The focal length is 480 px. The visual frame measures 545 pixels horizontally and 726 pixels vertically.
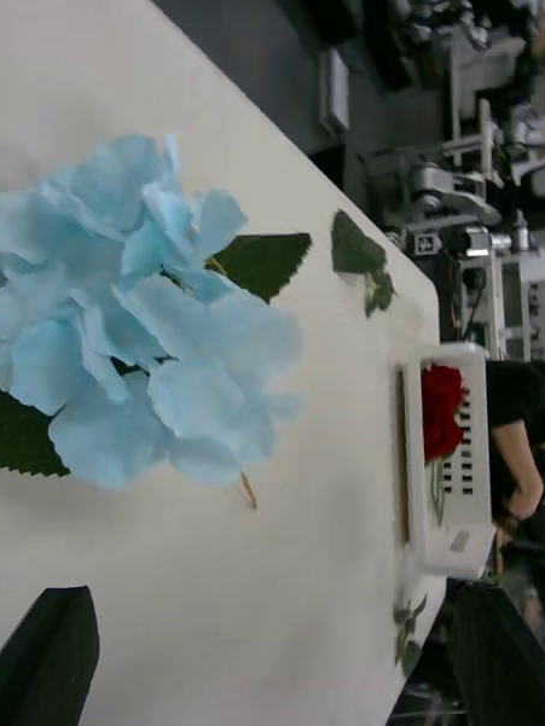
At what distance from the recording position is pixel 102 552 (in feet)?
0.83

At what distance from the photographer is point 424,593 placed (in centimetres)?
89.3

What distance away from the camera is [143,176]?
0.18 m

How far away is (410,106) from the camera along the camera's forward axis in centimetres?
422.6

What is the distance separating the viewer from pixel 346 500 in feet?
1.84

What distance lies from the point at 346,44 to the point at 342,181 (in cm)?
123.1

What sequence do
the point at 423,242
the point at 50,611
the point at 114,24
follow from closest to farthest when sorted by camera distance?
the point at 50,611
the point at 114,24
the point at 423,242

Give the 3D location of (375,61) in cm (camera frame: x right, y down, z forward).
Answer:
(74.2, -218.8, 340.1)

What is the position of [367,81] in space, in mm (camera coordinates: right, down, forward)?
(646, -1910, 3189)

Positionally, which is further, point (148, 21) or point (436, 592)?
point (436, 592)

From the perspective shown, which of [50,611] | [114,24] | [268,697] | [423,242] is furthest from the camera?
[423,242]

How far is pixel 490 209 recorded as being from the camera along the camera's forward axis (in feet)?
7.02

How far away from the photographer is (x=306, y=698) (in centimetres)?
45.0

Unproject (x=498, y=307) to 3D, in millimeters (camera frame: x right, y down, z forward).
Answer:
(1418, -349, 2953)

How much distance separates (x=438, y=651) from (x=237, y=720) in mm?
967

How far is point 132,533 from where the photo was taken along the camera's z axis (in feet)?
0.89

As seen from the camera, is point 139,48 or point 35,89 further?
point 139,48

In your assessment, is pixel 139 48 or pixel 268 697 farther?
pixel 268 697

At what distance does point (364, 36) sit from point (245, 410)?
12.549 feet

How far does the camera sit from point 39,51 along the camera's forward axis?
9.25 inches

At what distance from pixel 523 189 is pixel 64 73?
7.700ft

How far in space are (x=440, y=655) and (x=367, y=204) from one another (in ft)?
7.10

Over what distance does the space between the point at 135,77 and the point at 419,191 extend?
2.00 metres
